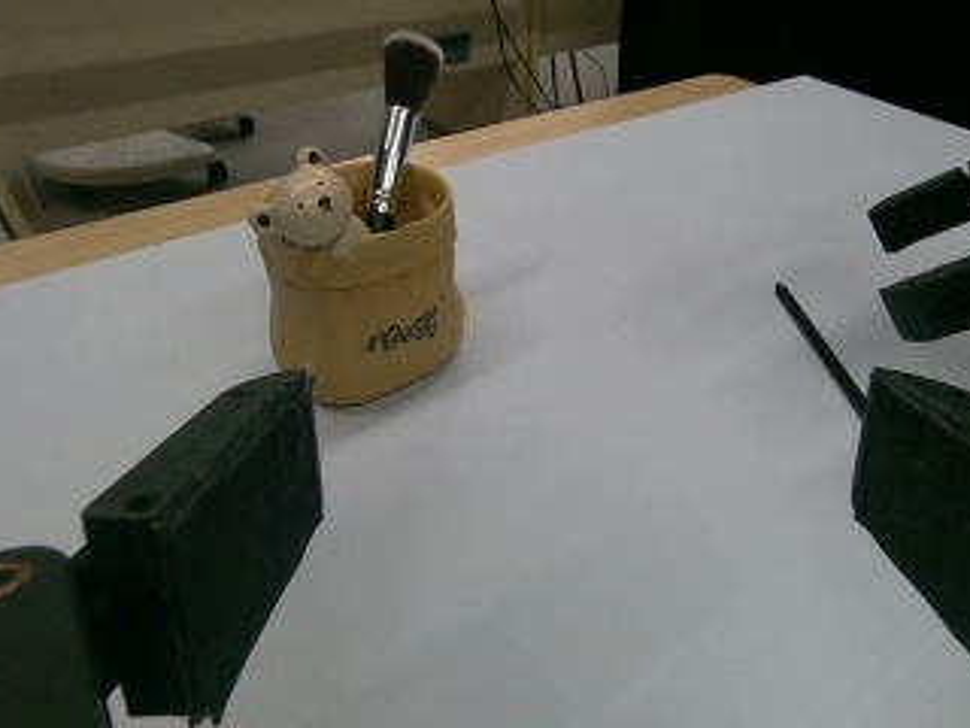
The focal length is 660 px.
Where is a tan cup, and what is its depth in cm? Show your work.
Position in the image: (368, 310)
Endpoints: (275, 298), (452, 274)
Apparent size = sqrt((452 - 275)^2 + (298 - 274)^2) = 179 px
Physical size: about 7.1 cm
Distance from the camera = focal length * physical size / apparent size = 660 * 7.1 / 179 = 26.2 cm
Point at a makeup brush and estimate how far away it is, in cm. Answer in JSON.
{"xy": [413, 53], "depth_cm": 27.4}
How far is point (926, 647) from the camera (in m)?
0.203
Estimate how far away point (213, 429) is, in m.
0.079
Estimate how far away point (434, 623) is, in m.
0.208
